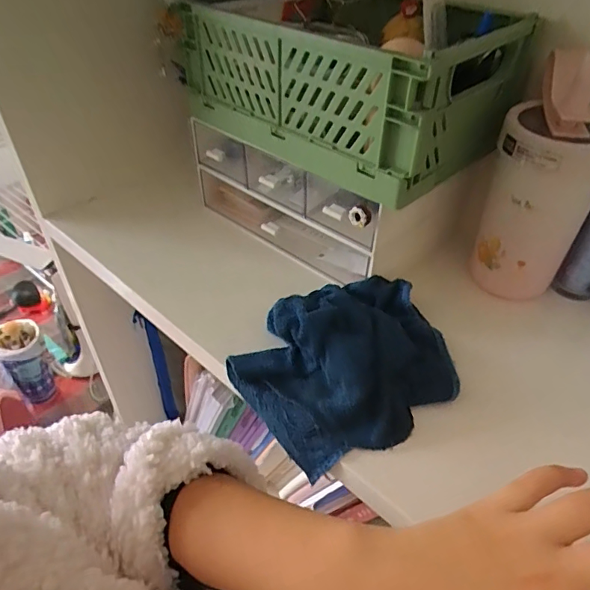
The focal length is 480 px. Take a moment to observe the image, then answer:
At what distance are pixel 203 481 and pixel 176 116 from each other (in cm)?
50.1

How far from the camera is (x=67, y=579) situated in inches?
9.07

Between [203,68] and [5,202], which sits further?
[5,202]

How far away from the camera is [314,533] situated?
0.254 metres

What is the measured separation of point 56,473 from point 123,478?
0.043m

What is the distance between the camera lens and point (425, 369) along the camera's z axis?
34.3cm

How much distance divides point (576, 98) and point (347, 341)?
0.746 feet

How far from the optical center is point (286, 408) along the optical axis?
1.098 ft

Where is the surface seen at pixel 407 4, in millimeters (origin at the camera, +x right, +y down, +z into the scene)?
(93, -238, 398)

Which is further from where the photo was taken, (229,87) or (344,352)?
(229,87)

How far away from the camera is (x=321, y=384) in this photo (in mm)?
344

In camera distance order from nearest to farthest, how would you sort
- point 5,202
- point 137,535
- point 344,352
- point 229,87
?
point 137,535 < point 344,352 < point 229,87 < point 5,202

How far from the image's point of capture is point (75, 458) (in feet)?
1.038

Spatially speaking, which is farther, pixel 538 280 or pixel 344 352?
pixel 538 280

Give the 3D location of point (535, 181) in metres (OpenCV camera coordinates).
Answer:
(0.172, -0.081, 0.347)

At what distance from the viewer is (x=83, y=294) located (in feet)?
2.014

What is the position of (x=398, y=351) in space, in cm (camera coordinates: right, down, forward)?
(7.5, 4.1, 34.9)

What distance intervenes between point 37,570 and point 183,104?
21.03 inches

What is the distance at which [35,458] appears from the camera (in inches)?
12.01

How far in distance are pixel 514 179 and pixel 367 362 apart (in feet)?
0.570

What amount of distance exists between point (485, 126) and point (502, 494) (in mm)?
277

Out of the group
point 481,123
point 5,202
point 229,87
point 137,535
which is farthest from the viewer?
point 5,202

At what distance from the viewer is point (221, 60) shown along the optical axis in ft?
1.395
